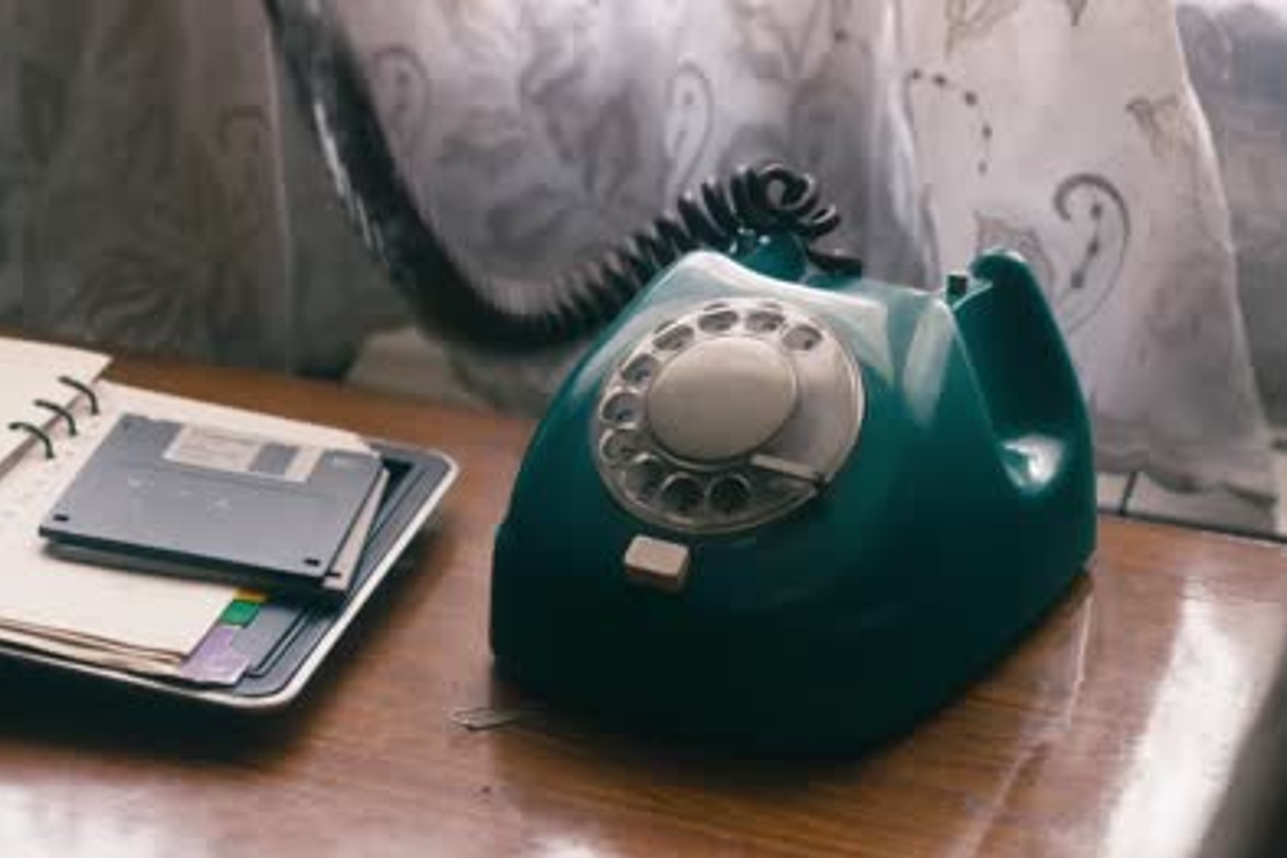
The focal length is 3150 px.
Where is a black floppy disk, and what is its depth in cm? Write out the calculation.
Pixel: (221, 505)
Endpoints: (60, 499), (371, 515)
Apparent size = sqrt((371 - 60)^2 + (515 - 499)^2) = 311 px
Actual size: about 9.2 cm
Distance from the camera = focal length * actual size / apparent size = 3150 * 9.2 / 311 = 93.2 cm
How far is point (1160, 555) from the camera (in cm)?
95.9
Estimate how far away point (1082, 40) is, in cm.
96.6
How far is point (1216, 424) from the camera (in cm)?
99.0
